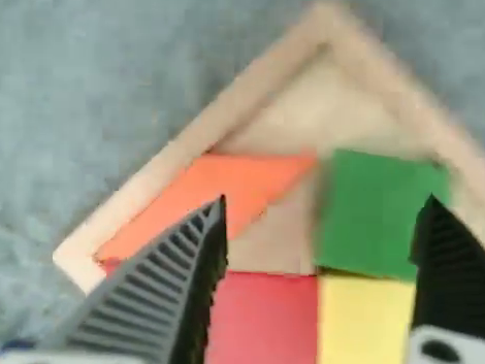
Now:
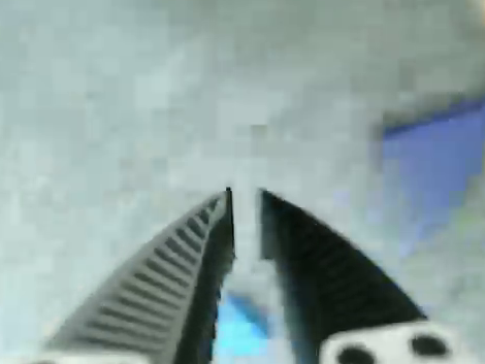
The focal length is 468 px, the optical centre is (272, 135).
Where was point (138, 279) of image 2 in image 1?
on the gripper
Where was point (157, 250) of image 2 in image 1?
on the gripper
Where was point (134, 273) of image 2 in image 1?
on the gripper
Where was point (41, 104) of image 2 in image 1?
out of view
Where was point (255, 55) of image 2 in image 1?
out of view
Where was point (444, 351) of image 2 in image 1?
on the gripper
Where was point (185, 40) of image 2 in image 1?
out of view
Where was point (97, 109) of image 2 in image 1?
out of view
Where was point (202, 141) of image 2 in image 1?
out of view
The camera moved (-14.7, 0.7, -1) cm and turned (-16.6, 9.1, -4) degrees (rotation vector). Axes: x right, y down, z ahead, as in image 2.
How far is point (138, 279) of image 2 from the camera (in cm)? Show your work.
Same point in image 1: it moves with the camera, so can't triangulate
Depth ≈ 9.1 cm
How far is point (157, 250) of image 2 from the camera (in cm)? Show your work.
Same point in image 1: it moves with the camera, so can't triangulate
Depth ≈ 10.0 cm
